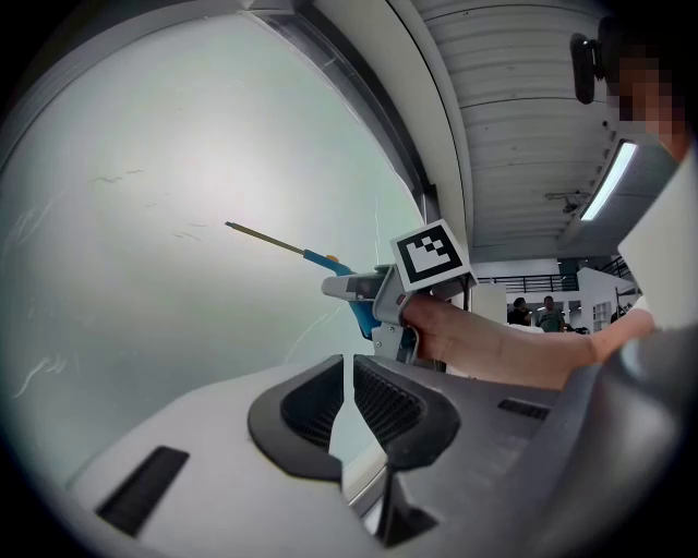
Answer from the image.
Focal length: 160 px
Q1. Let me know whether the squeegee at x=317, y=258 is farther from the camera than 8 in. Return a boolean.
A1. True

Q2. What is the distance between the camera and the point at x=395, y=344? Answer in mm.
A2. 168 mm

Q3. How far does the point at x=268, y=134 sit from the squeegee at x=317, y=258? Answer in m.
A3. 0.250 m

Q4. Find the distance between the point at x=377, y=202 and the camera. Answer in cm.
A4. 54.6 cm

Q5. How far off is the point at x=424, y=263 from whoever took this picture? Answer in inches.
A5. 6.0 in

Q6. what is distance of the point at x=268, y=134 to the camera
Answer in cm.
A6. 22.6 cm

